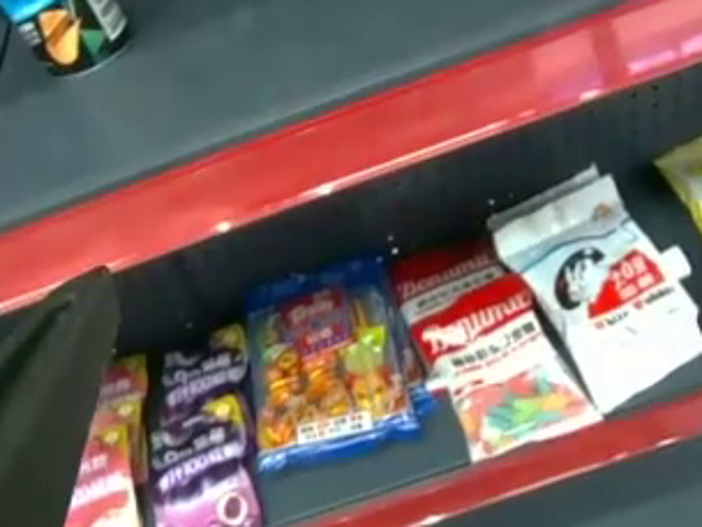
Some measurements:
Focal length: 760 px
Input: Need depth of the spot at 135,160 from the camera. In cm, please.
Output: Estimated at 42.8 centimeters.
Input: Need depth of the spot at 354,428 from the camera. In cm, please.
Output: Around 72.2 centimeters.
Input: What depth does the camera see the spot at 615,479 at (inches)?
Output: That's 40.8 inches.
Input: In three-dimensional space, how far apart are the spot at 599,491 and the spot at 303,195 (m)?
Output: About 0.795 meters, straight-line.
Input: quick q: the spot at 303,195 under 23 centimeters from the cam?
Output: Nope.
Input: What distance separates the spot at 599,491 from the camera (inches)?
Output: The camera is 40.7 inches from the spot at 599,491.
